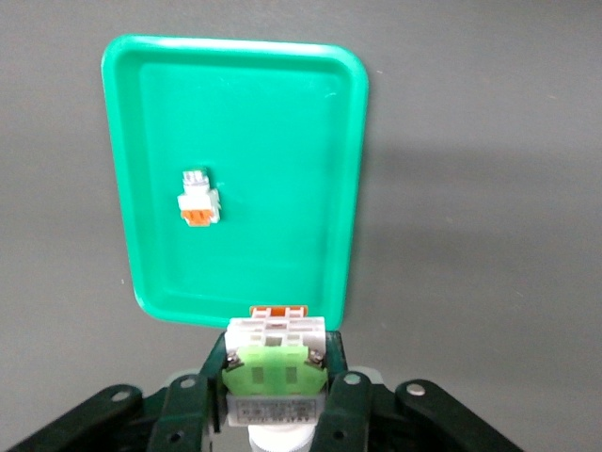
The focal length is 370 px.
Operator: camera to the green-faced button seen at (275, 364) distance pls
Robot: 12.8 cm
Operator: Which is farther away in this picture, the surface at (168, 47) or the surface at (31, 389)?
Robot: the surface at (31, 389)
Operator: Could you tell me how far apart the green-faced button seen at (275, 364) and the surface at (168, 47) really are?
Robot: 33.7 cm
Operator: What's the depth of the surface at (234, 47) in this frame?
Robot: 34.2 cm
